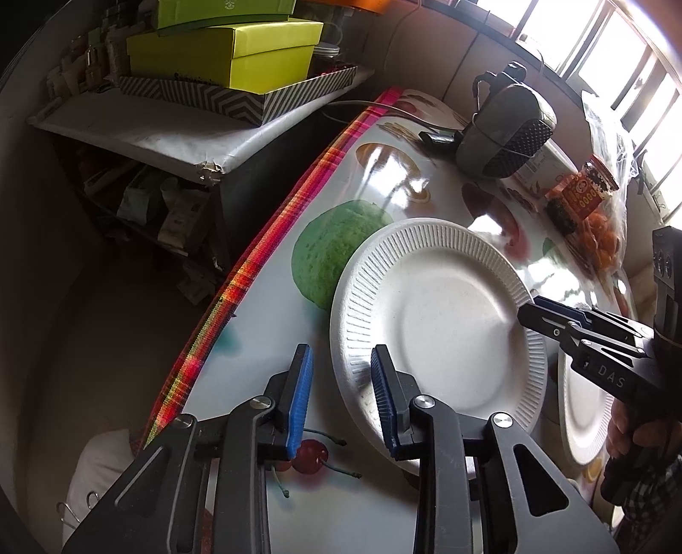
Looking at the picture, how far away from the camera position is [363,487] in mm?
104

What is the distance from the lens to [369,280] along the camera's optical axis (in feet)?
0.478

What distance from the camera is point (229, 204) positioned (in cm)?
26.7

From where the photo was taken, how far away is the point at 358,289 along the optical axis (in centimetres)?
14.0

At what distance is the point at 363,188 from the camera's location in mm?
195

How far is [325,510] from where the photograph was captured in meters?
0.094

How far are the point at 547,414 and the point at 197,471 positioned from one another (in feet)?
0.783

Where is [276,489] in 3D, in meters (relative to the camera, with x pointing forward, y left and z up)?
(0.095, 0.030, -0.097)

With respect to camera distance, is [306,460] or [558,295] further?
[558,295]

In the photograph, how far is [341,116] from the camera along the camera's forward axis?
1.157 feet

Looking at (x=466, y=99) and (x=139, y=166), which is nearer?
(x=466, y=99)

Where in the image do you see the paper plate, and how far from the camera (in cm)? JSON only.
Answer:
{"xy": [448, 324], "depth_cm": 15.7}

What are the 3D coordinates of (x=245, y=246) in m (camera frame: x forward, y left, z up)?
(0.372, 0.140, 0.060)

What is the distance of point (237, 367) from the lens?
0.387 ft

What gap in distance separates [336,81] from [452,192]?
225 mm

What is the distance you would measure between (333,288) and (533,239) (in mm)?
255

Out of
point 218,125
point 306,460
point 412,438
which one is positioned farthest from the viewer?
point 218,125

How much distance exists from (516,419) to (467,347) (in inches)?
2.58
